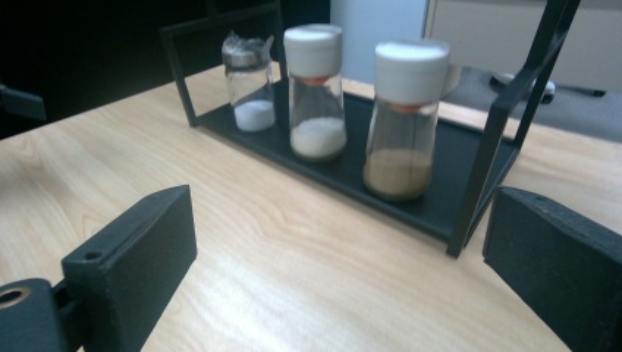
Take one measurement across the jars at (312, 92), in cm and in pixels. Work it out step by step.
Real span ≈ 5.5 cm
Endpoints: (289, 94), (343, 91)
Span in the image = sqrt((343 - 289)^2 + (94 - 91)^2) = 54 px
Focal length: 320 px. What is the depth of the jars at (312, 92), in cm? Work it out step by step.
Distance = focal length * real span / span in the image = 320 * 5.5 / 54 = 32.6 cm
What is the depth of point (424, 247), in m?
0.27
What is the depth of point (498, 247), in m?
0.09
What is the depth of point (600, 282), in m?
0.06
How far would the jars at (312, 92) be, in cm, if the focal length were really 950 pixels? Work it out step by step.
Distance = focal length * real span / span in the image = 950 * 5.5 / 54 = 96.8 cm
